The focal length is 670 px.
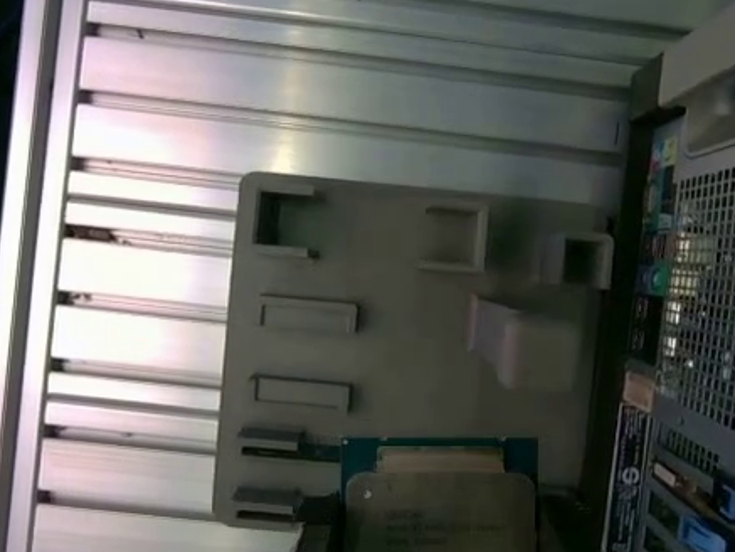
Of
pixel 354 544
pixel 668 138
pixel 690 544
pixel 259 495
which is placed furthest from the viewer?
pixel 259 495

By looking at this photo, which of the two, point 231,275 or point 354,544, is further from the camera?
point 231,275

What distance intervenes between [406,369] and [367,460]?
245 mm

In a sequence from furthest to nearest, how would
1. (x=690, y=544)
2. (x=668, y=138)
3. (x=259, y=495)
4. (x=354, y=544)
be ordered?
1. (x=259, y=495)
2. (x=668, y=138)
3. (x=690, y=544)
4. (x=354, y=544)

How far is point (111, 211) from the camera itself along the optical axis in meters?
0.398

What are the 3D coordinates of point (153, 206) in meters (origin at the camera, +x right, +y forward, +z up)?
(-0.126, 0.398, 0.041)

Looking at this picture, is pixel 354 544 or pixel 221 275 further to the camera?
pixel 221 275

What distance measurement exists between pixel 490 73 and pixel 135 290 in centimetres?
24.6

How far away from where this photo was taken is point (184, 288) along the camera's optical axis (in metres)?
0.398

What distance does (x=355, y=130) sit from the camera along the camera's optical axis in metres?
0.395

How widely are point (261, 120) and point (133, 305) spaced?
0.133 metres

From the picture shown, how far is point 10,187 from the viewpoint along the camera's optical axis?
1.296ft

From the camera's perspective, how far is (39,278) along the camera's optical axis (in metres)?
0.398

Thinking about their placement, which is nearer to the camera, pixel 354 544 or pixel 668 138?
pixel 354 544

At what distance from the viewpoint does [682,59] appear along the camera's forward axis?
0.312 m

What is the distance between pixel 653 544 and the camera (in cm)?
36.2

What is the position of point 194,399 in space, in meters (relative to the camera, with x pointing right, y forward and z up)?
(-0.102, 0.400, -0.073)

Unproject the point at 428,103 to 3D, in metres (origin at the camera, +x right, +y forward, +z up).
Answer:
(0.036, 0.391, 0.102)

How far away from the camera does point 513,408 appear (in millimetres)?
391

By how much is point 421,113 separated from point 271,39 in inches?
3.87

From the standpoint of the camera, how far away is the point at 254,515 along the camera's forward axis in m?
0.376

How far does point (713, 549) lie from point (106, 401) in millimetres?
328

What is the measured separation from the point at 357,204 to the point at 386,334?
0.253 ft
